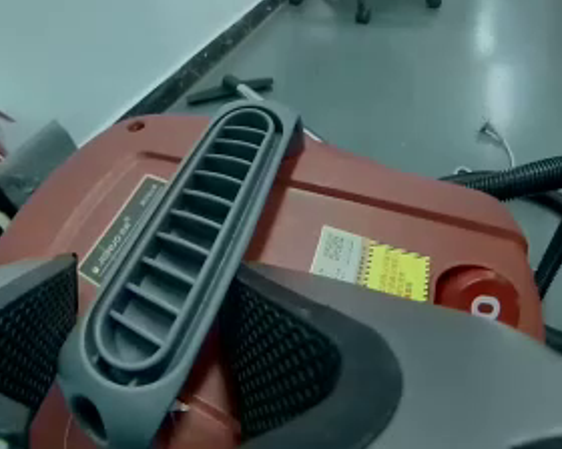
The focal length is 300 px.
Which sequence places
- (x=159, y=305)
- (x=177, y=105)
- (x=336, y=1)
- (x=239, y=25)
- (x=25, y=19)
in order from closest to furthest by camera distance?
(x=159, y=305) < (x=25, y=19) < (x=177, y=105) < (x=239, y=25) < (x=336, y=1)

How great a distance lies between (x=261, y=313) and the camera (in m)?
0.099

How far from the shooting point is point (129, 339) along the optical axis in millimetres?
90

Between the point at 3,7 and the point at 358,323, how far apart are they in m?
0.656

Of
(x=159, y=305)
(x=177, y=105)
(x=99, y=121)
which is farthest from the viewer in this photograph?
(x=177, y=105)

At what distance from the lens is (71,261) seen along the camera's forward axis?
9.3cm

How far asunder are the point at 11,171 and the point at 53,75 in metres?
0.410

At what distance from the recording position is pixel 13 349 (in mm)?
66

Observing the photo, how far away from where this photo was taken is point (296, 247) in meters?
0.140

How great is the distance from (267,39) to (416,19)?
2.064ft

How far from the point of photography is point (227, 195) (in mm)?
112

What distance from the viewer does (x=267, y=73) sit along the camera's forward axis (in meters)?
0.929

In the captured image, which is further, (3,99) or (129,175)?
(3,99)

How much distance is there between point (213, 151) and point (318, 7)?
145.5cm

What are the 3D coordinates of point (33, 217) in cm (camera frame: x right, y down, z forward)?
(-11.8, 0.5, 11.9)

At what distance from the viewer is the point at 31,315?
72 mm

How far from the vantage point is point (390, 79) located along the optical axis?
0.897 metres

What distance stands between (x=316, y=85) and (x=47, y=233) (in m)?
0.903

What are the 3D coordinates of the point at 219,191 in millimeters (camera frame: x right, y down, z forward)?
(-22, -11, 111)

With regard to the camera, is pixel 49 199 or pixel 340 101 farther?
pixel 340 101

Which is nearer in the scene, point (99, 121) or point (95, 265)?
point (95, 265)

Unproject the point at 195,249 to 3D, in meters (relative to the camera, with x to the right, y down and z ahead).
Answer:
(-0.027, 0.009, 0.102)

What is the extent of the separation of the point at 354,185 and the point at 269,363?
0.083 meters
